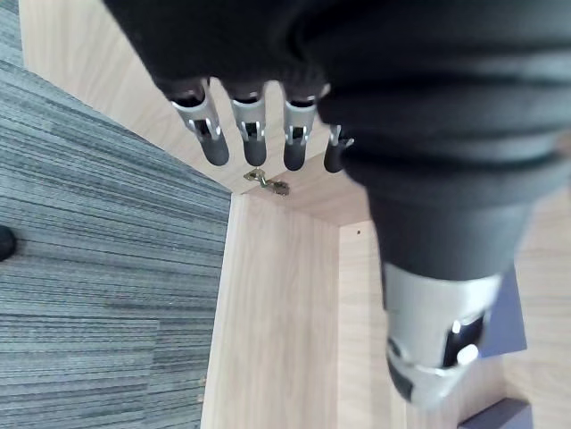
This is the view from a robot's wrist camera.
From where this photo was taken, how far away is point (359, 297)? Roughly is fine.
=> about 0.73 m
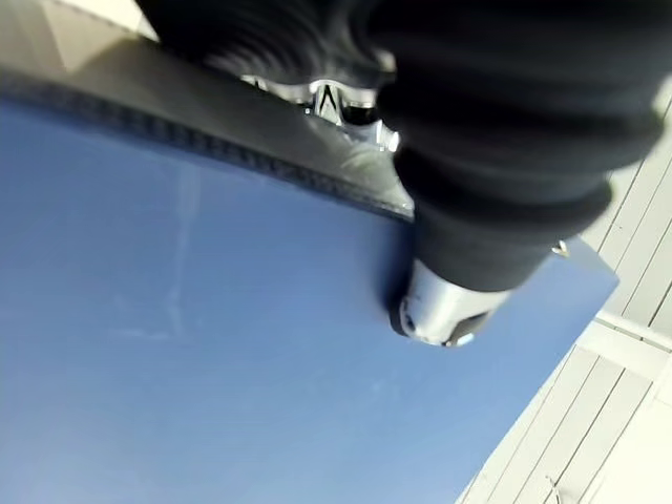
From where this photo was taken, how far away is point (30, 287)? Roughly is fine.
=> about 0.06 m
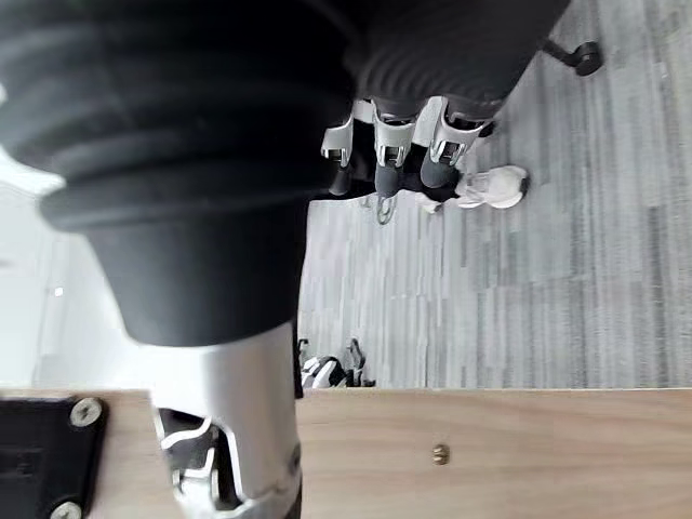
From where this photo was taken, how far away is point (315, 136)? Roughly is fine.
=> about 0.06 m
